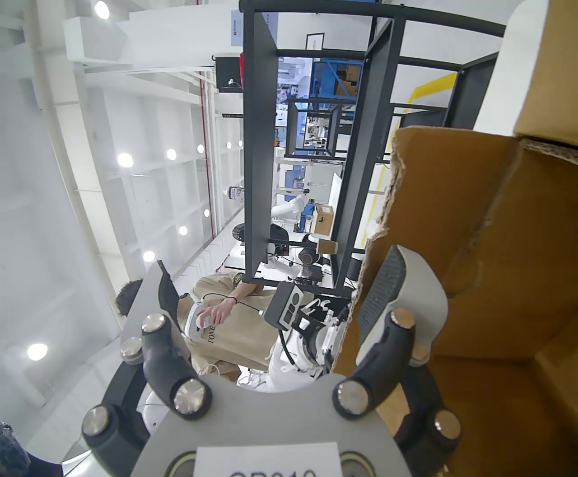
(1) Check whether the distance from the camera to pixel (377, 69) exceeds 0.3 m. True or false?
Solution: True
(2) how far away is pixel (254, 112) from the camera in this shot
(in metres)
Solution: About 0.566 m from the camera.
(3) Along the viewing direction, how far away is pixel (72, 113) (metres)?
Solution: Somewhere near 2.797 m.
(4) Give me the range from the camera to pixel (258, 458). (in metres)
Solution: Roughly 0.046 m.
(5) Depth of pixel (394, 381) from the viewer (metres)?
Solution: Around 0.061 m.
(6) Tell me how far into the scene pixel (421, 427) sits, measured from the camera. (in metres)
Solution: 0.064 m, roughly.
(7) what is distance of pixel (438, 422) to the camera
(in metres)
Solution: The depth is 0.061 m.
(8) Estimate, in the real 3D scene, the distance from pixel (258, 458) to pixel (254, 112). (in metres)
Solution: My estimate is 0.650 m.
